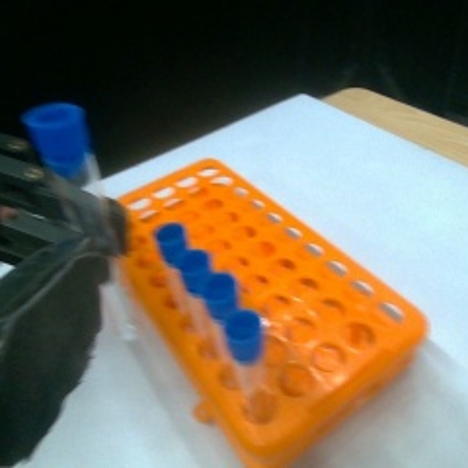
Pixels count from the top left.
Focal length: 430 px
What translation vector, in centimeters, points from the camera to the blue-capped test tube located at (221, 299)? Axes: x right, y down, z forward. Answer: (-0.9, 2.7, 17.0)
